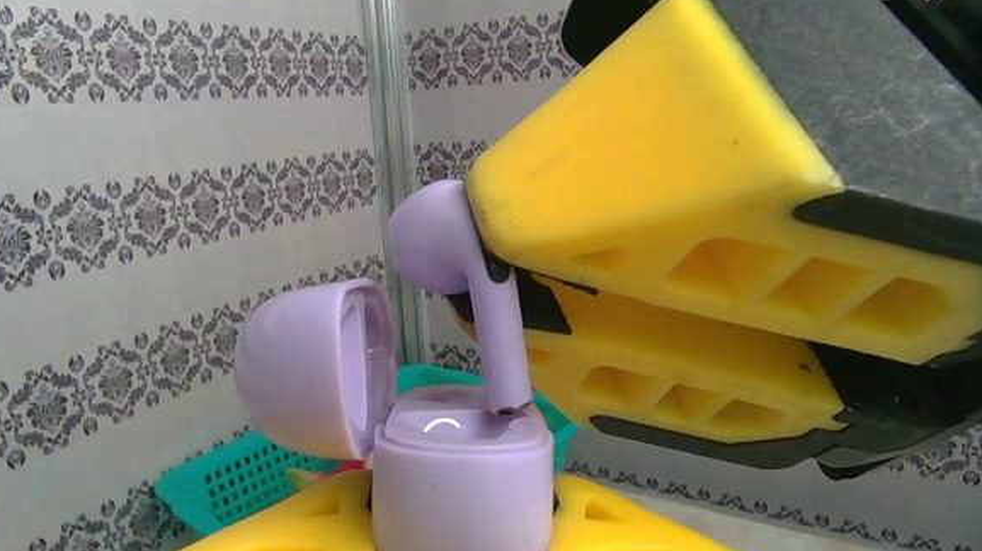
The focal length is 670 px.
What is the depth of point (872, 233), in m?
0.071
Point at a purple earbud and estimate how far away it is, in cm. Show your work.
Pixel: (439, 257)
Edge pixels: (412, 195), (529, 402)
Apparent size = sqrt((529 - 412)^2 + (402 - 195)^2) = 238 px
Real size ≈ 3.2 cm
Depth = focal length * real size / apparent size = 670 * 3.2 / 238 = 9.0 cm
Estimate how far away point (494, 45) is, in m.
0.763
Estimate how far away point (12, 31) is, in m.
0.486
